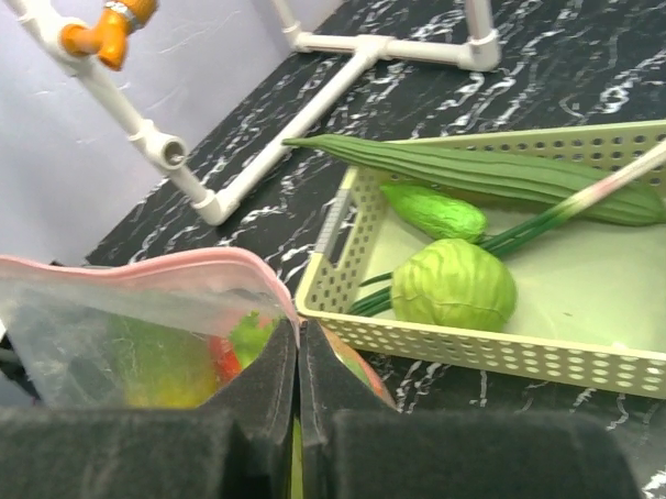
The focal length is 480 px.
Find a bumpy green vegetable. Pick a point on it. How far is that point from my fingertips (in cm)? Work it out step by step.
Where the fingertips would meet: pixel (298, 329), depth ≈ 14.9 cm
Bumpy green vegetable: pixel (441, 214), depth ≈ 45.6 cm
Forward = object depth - fingertip depth = 45.6 - 14.9 = 30.7 cm
Right of the fingertips ≈ 13.3 cm
Down from the fingertips ≈ -7.1 cm
Total distance = √(forward² + right² + down²) = √(30.7² + 13.3² + (-7.1)²) = 34.2 cm
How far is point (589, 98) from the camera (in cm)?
52.4
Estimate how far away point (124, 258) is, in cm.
72.7
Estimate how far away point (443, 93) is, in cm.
63.3
